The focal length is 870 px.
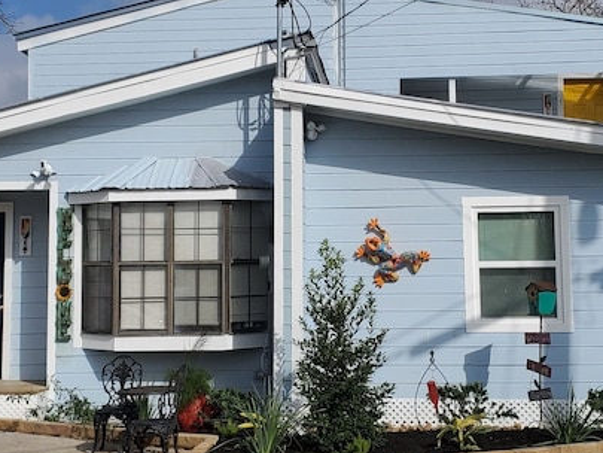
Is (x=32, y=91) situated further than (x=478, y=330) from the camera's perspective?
Yes

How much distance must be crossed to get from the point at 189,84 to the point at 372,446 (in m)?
4.39

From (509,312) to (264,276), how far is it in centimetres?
264

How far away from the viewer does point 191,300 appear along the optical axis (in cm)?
929

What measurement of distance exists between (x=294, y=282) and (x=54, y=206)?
3085 millimetres

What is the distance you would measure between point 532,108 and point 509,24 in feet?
5.07

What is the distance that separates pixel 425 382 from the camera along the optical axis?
8.93 meters

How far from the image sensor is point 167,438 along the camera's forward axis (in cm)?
788

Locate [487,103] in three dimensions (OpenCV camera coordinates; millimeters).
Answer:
(2990, -1973, 13974)

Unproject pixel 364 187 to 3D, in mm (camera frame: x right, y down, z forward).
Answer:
(658, -416, 9147)

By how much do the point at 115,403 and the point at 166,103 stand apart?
3388 mm

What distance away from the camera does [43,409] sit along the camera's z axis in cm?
966

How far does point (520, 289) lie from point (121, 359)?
4.37 metres

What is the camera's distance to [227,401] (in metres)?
8.53

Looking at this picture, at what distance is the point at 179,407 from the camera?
29.1ft

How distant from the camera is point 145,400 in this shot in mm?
8906

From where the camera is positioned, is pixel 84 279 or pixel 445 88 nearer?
pixel 84 279

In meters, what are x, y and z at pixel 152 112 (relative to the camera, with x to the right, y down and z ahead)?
(-1.70, -1.30, 9.91)

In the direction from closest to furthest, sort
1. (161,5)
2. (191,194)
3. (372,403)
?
(372,403)
(191,194)
(161,5)

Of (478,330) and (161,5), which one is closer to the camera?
(478,330)

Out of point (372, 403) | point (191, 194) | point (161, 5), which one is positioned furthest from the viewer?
point (161, 5)

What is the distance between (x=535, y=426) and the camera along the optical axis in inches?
346

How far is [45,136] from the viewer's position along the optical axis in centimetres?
1005
